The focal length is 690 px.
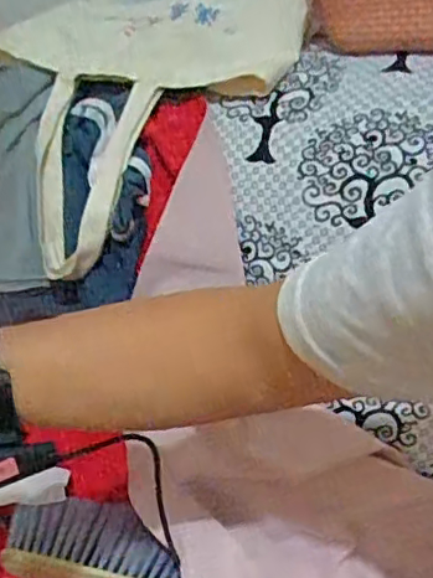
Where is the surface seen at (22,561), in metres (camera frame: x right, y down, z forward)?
(-0.181, 0.256, 0.628)

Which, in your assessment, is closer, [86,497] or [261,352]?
[261,352]

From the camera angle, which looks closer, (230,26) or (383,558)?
(383,558)

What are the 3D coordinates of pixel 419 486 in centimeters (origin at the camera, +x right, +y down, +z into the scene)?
(17.8, 17.3, 58.9)

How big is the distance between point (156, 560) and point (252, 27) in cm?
52.3

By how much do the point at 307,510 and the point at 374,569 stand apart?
75 millimetres

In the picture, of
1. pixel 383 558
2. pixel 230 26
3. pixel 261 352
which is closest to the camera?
pixel 261 352

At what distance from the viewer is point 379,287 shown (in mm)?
342

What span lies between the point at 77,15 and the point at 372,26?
14.11 inches

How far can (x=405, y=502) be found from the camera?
0.588m

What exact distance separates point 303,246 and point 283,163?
0.080 metres

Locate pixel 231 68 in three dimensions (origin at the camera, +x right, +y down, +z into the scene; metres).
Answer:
(0.015, -0.215, 0.707)

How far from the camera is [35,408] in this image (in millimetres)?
429

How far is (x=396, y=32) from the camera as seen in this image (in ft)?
2.193

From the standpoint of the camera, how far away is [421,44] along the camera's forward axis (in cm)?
66.7

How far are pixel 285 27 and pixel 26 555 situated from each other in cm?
57.0

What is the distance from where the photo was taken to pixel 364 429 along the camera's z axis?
593mm

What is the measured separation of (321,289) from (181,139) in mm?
365

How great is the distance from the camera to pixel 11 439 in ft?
1.431

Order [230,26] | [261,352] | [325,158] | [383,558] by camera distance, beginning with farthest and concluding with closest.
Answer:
1. [230,26]
2. [325,158]
3. [383,558]
4. [261,352]

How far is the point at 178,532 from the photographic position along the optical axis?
0.588 metres

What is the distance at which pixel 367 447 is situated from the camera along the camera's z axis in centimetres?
58.3
